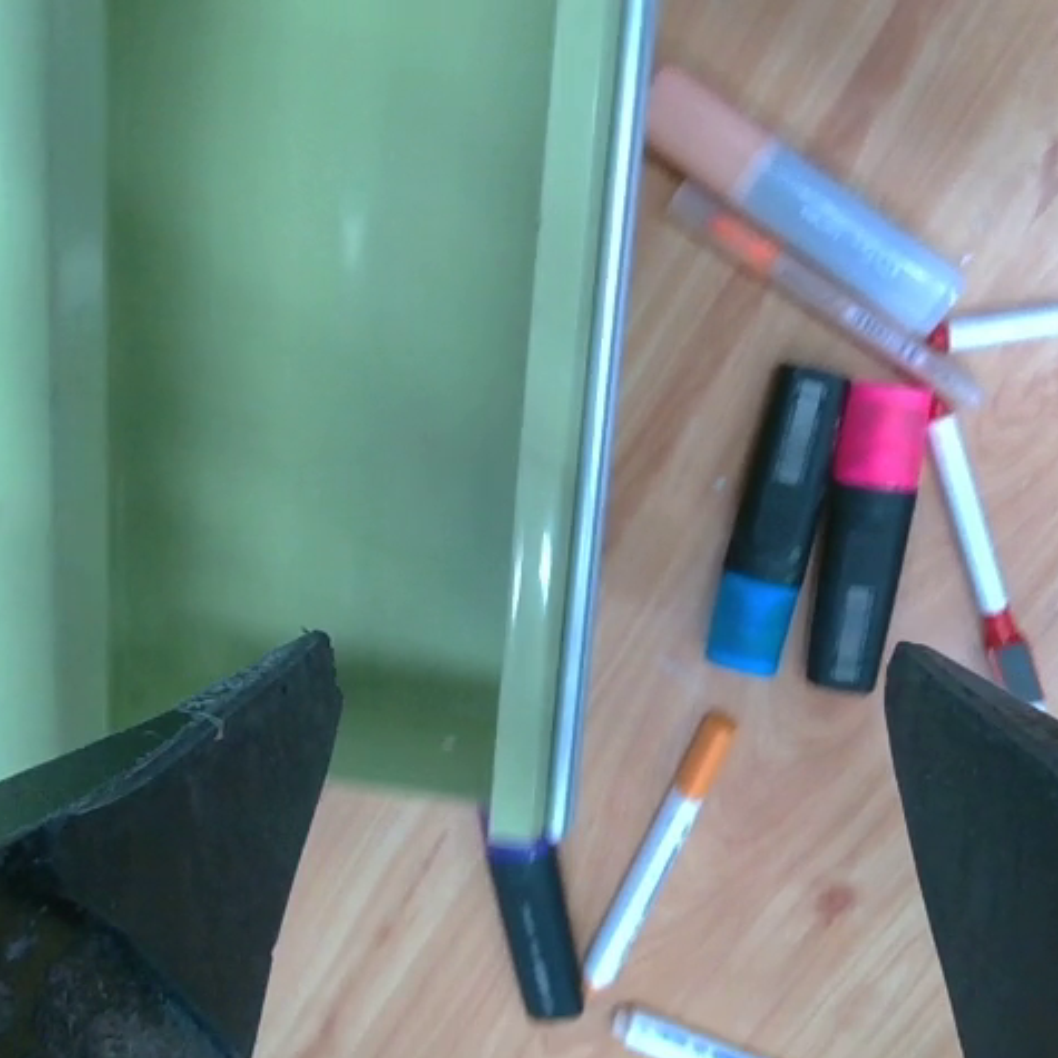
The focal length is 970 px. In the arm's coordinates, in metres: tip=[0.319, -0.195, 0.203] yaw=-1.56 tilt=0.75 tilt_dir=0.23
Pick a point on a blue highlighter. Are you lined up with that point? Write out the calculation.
Blue highlighter: at (787, 468)
Spot straight below the gripper: (715, 507)
Error right in the image ≈ 0.024 m
Error up in the image ≈ 0.015 m
Image right, in the arm's axes = (cos(yaw), sin(yaw)) = (cos(-1.56), sin(-1.56)) = (0.011, -1.000)
Image up, in the arm's axes = (-sin(yaw), cos(yaw)) = (1.000, 0.011)
Move = error right × image right + error up × image up = 0.024 × (0.011, -1.000) + 0.015 × (1.000, 0.011) = (0.015, -0.024) m
Target = tip + move = (0.319, -0.195) + (0.015, -0.024) = (0.334, -0.219) m
Length of the move = √(0.015² + (-0.024)²) = 0.028 m
Lined up (within 0.02 m)? 0.028 ≥ 0.02, so no
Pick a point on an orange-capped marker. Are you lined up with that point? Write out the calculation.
Orange-capped marker: at (709, 747)
Spot straight below the gripper: (715, 507)
Error right in the image ≈ 0.001 m
Error up in the image ≈ -0.086 m
Image right, in the arm's axes = (cos(yaw), sin(yaw)) = (cos(-1.56), sin(-1.56)) = (0.011, -1.000)
Image up, in the arm's axes = (-sin(yaw), cos(yaw)) = (1.000, 0.011)
Move = error right × image right + error up × image up = 0.001 × (0.011, -1.000) + (-0.086) × (1.000, 0.011) = (-0.086, -0.002) m
Target = tip + move = (0.319, -0.195) + (-0.086, -0.002) = (0.233, -0.197) m
Length of the move = √((-0.086)² + (-0.002)²) = 0.086 m
Lined up (within 0.02 m)? 0.086 ≥ 0.02, so no
